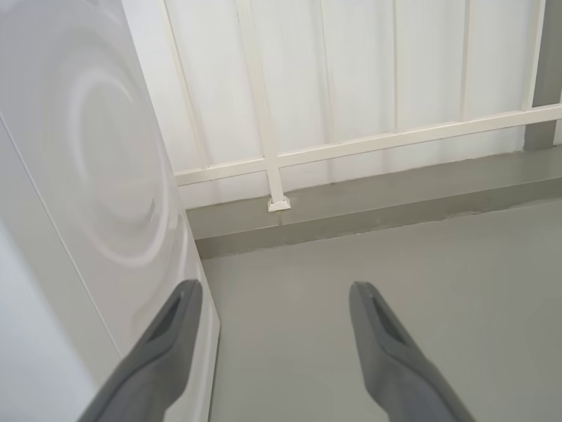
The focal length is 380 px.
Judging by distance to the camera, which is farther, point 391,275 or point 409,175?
point 409,175

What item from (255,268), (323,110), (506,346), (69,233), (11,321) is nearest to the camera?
(11,321)

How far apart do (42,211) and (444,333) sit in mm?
718

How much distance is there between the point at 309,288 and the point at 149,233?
54.0cm

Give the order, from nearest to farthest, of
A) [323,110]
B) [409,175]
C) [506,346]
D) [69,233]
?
[69,233] < [506,346] < [323,110] < [409,175]

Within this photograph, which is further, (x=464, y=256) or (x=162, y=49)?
(x=162, y=49)

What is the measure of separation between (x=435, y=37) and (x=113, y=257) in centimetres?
114.0

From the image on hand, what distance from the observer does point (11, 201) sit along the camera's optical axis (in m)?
0.27

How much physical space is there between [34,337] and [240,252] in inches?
36.74

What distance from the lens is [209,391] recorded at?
659 mm

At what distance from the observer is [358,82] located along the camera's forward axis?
1205 millimetres

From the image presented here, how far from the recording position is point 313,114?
48.55 inches

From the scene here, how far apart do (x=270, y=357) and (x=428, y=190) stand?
30.27 inches

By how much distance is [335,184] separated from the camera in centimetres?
138.1

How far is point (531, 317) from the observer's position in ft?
2.42

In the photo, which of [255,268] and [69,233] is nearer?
[69,233]

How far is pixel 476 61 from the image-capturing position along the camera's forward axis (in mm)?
1203

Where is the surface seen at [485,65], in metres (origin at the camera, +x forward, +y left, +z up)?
(1.209, -0.614, 0.435)

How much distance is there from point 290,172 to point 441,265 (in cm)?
60.4

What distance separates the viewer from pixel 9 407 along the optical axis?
1.025 ft

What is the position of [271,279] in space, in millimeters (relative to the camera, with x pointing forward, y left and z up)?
(1036, 27, -191)

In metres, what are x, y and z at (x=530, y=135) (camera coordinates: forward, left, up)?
(1.346, -0.851, 0.255)

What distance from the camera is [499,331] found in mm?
715
